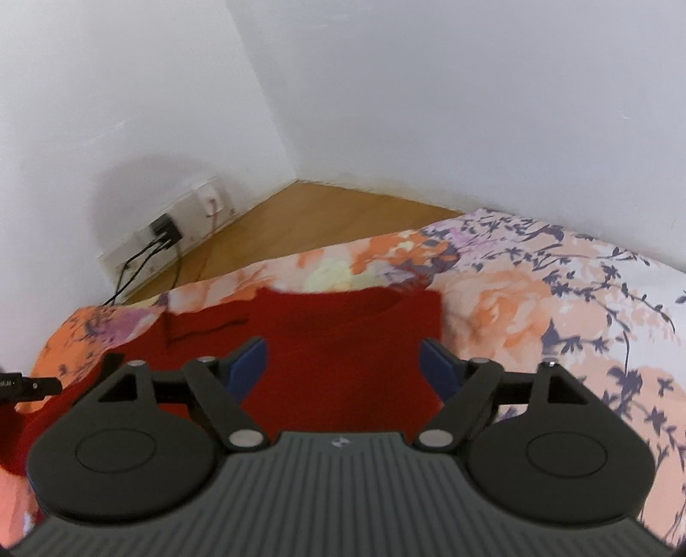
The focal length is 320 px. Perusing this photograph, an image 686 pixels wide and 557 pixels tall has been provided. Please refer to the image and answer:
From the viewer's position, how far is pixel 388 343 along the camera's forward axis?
220 millimetres

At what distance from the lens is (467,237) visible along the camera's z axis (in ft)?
1.058

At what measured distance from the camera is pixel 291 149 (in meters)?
0.591

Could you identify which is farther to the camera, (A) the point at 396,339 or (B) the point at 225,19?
(B) the point at 225,19

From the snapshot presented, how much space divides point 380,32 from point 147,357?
46.1cm

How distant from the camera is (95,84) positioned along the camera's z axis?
337 mm

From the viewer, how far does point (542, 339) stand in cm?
19.7

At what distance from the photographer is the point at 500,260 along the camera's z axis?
0.902 ft

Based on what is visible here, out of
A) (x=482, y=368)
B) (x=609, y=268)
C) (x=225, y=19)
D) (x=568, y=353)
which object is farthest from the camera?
(x=225, y=19)

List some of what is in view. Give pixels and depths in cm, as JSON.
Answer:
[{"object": "floral sheet", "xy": [536, 309], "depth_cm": 21.3}]

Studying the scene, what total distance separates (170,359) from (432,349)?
29.8 centimetres

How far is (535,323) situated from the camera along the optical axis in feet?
0.677

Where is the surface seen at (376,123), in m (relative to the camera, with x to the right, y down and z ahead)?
(0.048, -0.193, 0.396)

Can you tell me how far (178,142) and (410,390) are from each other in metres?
0.523

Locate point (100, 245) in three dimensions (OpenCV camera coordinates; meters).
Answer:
(-0.411, -0.039, 0.434)

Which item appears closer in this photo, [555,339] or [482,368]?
[482,368]

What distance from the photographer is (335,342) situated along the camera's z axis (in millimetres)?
241

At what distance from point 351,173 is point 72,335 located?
21.57 inches
